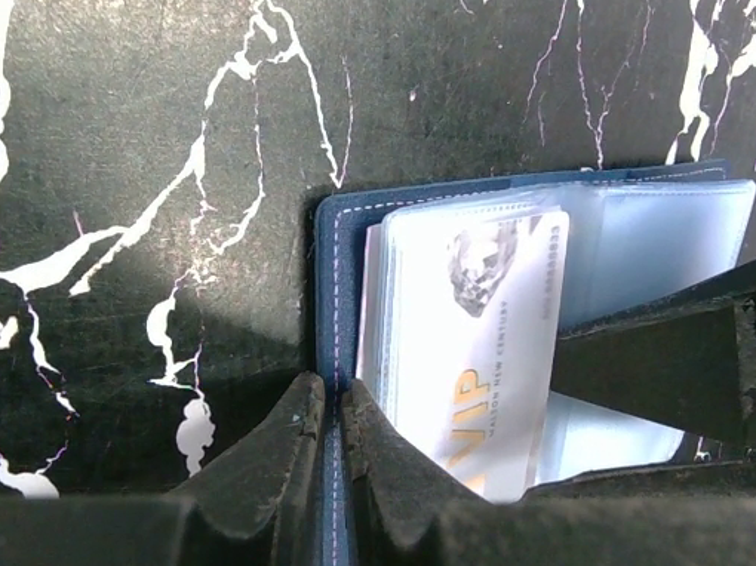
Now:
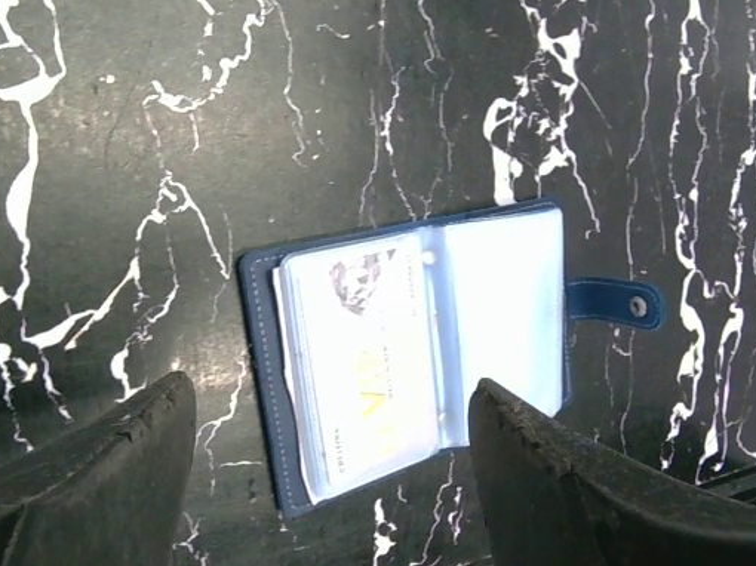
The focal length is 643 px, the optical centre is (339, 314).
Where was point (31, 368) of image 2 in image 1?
[9, 326]
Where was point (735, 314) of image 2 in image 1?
out of view
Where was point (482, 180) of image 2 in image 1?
[673, 71]
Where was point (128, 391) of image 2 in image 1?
[171, 366]
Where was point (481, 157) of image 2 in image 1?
[678, 37]
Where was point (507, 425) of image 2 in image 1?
on the gripper
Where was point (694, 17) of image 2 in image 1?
out of view
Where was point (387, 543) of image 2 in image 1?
hidden
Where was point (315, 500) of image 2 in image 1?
hidden
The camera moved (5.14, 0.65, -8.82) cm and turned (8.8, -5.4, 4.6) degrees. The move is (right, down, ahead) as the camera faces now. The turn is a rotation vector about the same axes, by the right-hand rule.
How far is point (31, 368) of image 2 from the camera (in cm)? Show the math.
In image 1: (9, 326)
Lens distortion: small
Corrected for the turn = (9, 326) rotated by (-8.8, 5.4, -4.6) degrees = (83, 447)
Disparity in y = 447 - 368 = 79 px
Pixels from centre = 447 - 314 = 133 px
Depth = (focal length × move down - pixels from centre × move ahead) / disparity = (643 × 0.65 - 133 × (-8.82)) / 79 = (417.95 - (-1173.06)) / 79 = 1591.01 / 79 = 20.1 cm
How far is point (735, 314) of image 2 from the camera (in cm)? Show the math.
In image 1: out of view, so can't triangulate
Depth by eye ≈ 38.9 cm
